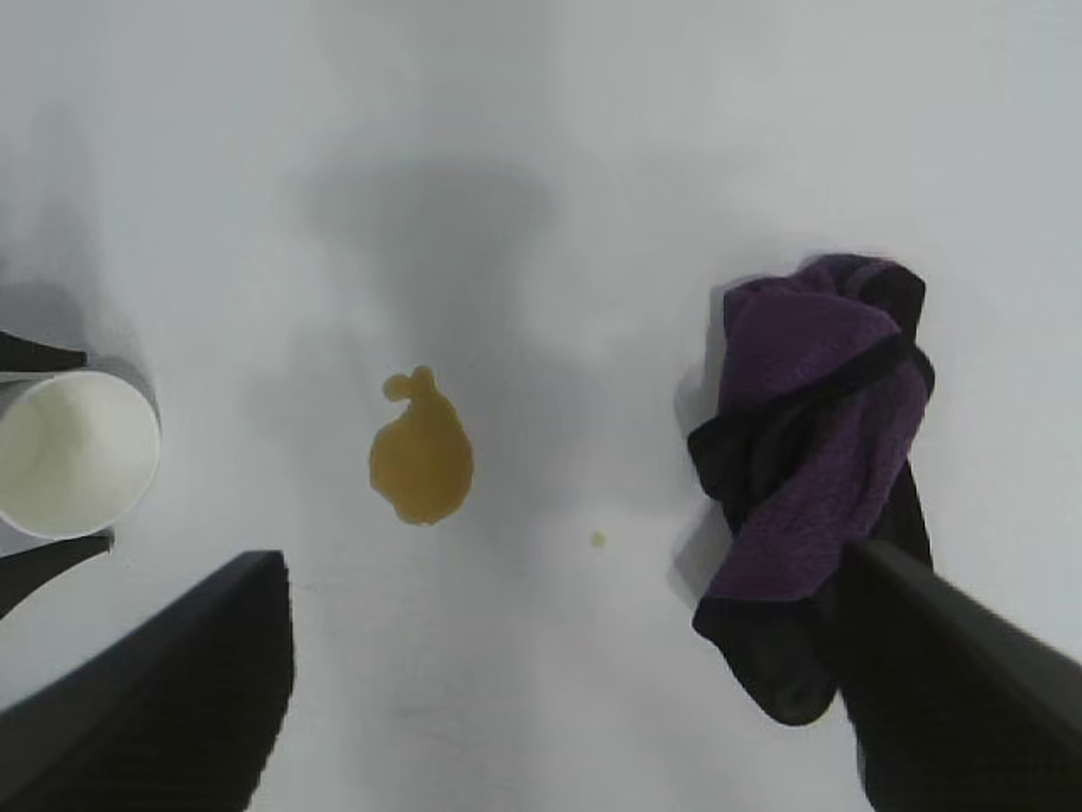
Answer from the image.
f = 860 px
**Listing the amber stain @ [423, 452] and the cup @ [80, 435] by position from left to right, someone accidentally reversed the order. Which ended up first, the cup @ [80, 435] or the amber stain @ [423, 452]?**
the amber stain

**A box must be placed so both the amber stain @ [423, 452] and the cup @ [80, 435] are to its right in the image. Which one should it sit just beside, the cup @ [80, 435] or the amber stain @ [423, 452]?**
the cup

